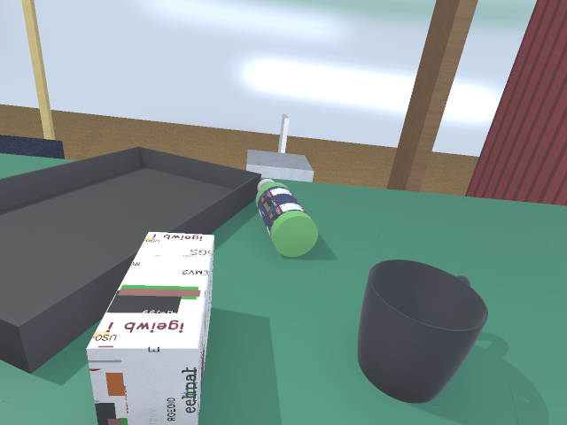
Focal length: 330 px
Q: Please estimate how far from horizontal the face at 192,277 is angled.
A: 0 degrees
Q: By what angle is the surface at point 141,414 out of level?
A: 90 degrees
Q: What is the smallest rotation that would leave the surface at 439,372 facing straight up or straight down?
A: 84 degrees
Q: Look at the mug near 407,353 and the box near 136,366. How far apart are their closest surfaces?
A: 0.109 m
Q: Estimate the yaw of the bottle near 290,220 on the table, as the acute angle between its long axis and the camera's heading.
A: 18 degrees
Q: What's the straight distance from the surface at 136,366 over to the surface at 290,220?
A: 0.229 m
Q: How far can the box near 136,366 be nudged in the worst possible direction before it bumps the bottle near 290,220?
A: 0.106 m
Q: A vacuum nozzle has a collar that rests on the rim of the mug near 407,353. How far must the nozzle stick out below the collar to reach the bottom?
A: 0.070 m
